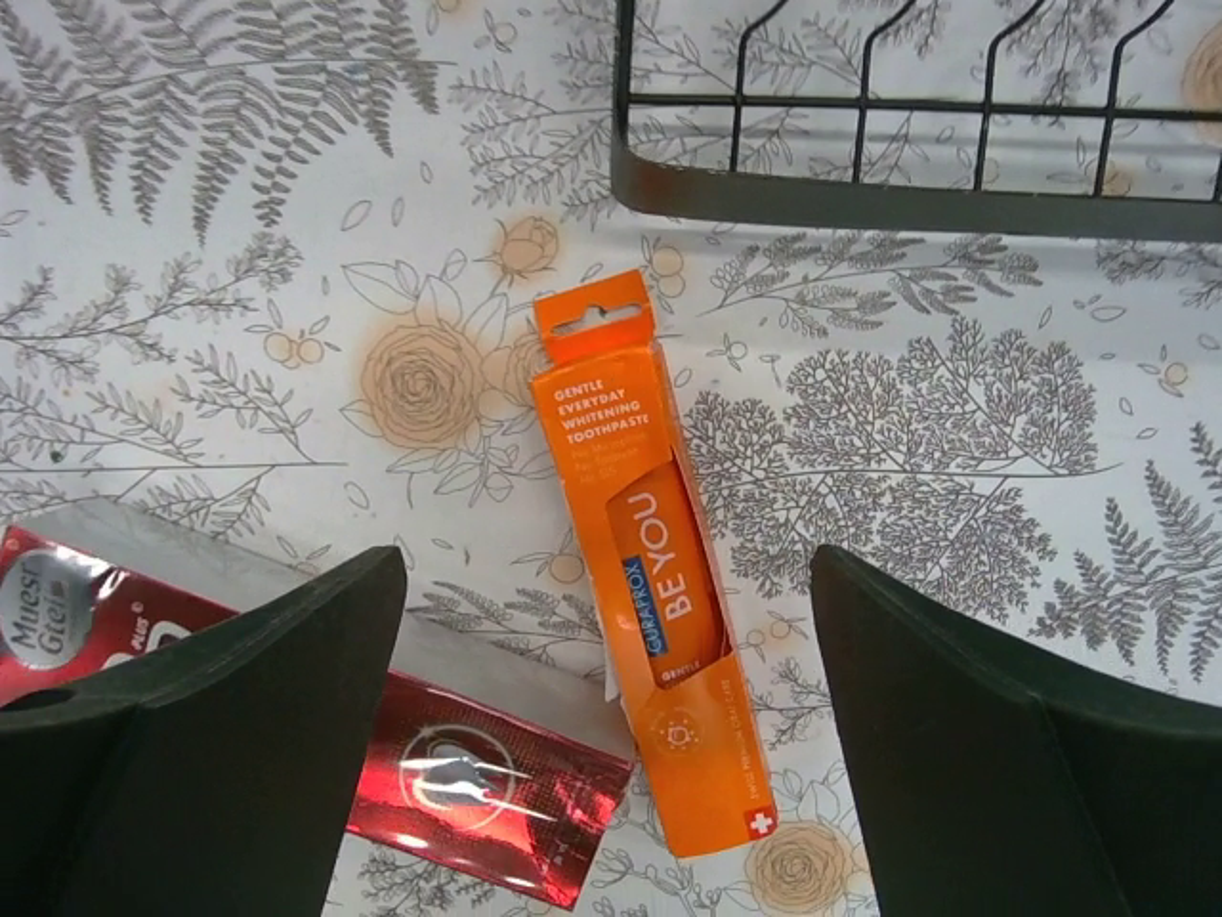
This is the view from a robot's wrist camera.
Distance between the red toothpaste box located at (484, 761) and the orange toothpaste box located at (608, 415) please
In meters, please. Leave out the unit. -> 0.11
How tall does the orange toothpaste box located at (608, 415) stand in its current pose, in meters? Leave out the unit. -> 0.03
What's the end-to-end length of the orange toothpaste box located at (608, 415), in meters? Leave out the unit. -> 0.18
